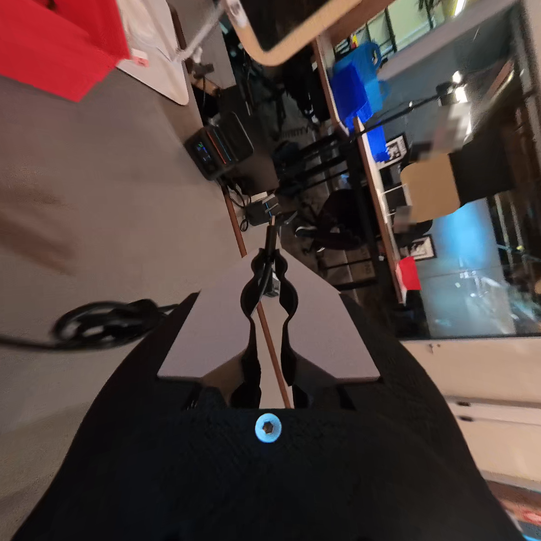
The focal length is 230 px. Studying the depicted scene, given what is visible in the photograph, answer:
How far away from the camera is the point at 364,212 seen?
1.497m

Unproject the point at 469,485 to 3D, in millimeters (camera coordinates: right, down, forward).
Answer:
(39, 42, 45)

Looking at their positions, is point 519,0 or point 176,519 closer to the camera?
point 176,519

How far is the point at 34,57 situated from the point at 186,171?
7.79 inches

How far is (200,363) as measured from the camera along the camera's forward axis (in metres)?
0.068

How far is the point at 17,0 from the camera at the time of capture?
0.538 feet

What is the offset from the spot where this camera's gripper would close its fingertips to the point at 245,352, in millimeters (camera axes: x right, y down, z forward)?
(-8, 39, -82)

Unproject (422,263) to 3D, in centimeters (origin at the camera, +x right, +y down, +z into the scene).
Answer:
(219.5, -10.8, 328.4)

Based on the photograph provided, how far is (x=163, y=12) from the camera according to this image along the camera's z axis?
1.363 ft

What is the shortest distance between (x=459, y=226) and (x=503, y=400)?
8.124ft

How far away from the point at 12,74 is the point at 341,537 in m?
0.396

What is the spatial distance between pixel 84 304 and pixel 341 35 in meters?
3.077

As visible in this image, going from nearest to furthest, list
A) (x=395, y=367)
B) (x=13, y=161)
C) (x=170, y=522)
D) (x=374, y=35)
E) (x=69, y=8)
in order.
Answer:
(x=170, y=522) → (x=395, y=367) → (x=13, y=161) → (x=69, y=8) → (x=374, y=35)

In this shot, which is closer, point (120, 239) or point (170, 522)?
point (170, 522)

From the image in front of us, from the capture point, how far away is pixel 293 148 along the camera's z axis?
210.5 cm

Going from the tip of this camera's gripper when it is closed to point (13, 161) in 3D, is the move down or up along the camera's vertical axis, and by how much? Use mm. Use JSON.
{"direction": "up", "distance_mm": 90}

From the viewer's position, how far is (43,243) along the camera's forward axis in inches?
8.75

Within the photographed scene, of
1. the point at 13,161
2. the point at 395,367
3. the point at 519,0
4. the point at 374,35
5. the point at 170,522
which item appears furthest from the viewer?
the point at 374,35

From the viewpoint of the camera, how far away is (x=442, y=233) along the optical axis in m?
3.102

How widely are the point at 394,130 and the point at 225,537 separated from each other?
400.9 cm

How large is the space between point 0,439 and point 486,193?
5.425 ft

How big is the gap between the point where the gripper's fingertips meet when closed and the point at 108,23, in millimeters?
292

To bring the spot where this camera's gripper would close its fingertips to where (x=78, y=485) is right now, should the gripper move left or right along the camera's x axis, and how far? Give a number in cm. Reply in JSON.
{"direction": "left", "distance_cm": 3.7}

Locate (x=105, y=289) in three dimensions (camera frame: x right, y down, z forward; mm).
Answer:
(-187, 22, 257)

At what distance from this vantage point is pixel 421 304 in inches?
134.42

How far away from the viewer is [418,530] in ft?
0.123

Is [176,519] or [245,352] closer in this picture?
[176,519]
